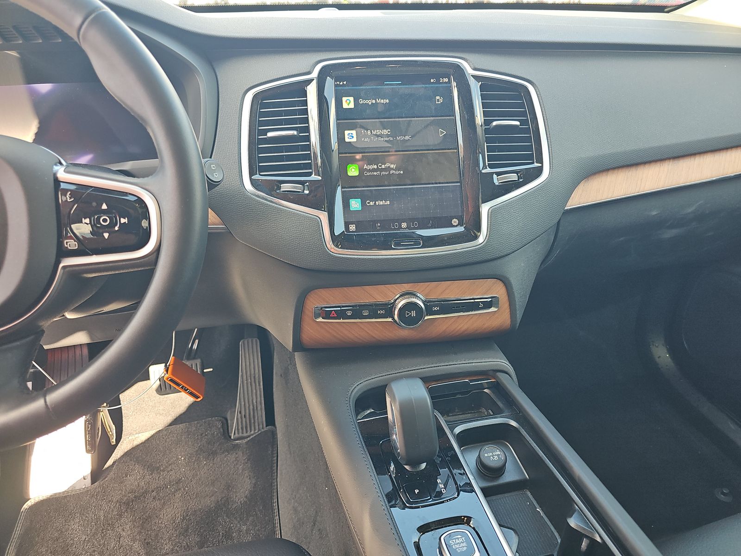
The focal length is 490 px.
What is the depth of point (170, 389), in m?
0.956
